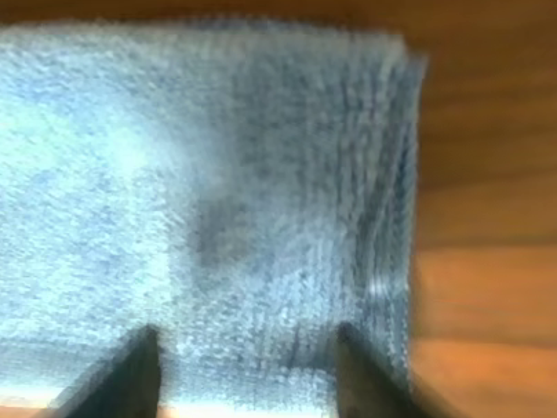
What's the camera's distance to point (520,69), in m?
0.098 m

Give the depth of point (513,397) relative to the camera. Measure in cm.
12.8 cm

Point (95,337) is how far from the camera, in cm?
12.4 cm

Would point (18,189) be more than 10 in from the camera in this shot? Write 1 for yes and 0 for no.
0

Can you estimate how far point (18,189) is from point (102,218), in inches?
0.9 in

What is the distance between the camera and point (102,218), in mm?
111 mm

